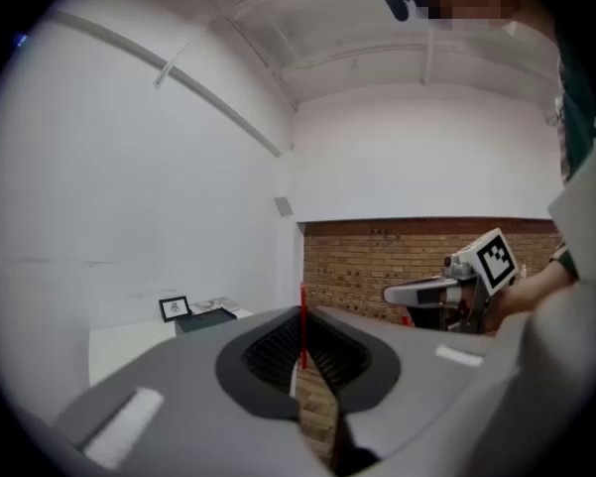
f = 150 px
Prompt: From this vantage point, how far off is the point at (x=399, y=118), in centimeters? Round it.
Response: 111 centimeters

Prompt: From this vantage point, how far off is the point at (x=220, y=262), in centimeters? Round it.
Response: 90 centimeters

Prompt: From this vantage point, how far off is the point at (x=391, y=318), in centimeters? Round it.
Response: 119 centimeters

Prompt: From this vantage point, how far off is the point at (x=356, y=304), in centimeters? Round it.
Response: 134 centimeters

